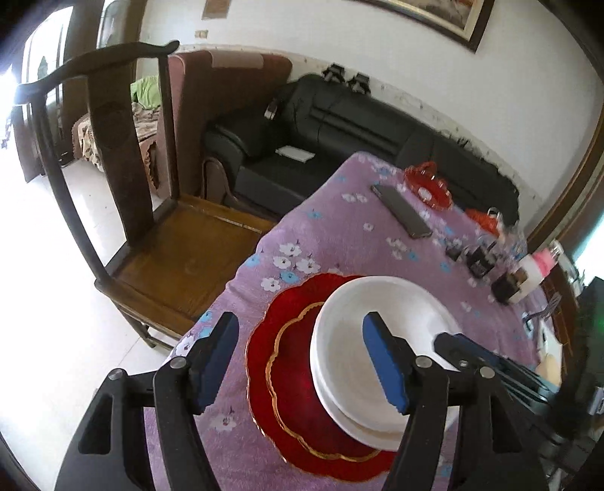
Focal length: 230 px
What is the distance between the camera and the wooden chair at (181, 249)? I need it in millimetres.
567
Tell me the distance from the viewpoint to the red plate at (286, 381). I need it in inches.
6.8
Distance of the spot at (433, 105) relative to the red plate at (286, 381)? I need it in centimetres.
174.1
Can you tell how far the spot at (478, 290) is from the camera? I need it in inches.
14.9
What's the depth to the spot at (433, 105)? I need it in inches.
45.1
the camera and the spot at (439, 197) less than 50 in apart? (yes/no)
Yes.
